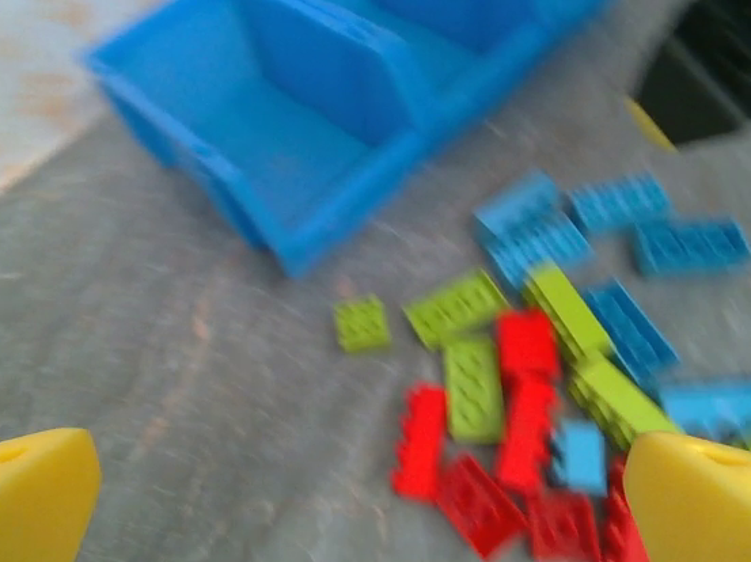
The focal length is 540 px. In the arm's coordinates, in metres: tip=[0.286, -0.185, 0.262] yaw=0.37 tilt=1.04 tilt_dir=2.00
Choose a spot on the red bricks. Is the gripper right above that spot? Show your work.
Red bricks: pixel (469, 473)
Spot straight below the gripper: (414, 559)
Gap right in the image ≈ 0.034 m
Gap up in the image ≈ 0.041 m
Image right, in the arm's axes = (cos(yaw), sin(yaw)) = (cos(0.37), sin(0.37)) = (0.932, 0.362)
Image up, in the arm's axes = (-sin(yaw), cos(yaw)) = (-0.362, 0.932)
Move = gap right × image right + gap up × image up = 0.034 × (0.932, 0.362) + 0.041 × (-0.362, 0.932) = (0.017, 0.051) m
New position = tip + move = (0.286, -0.185) + (0.017, 0.051) = (0.303, -0.134) m
Length of the move = √(0.017² + 0.051²) = 0.054 m
Lined up (within 0.02 m)? 0.054 ≥ 0.02, so no
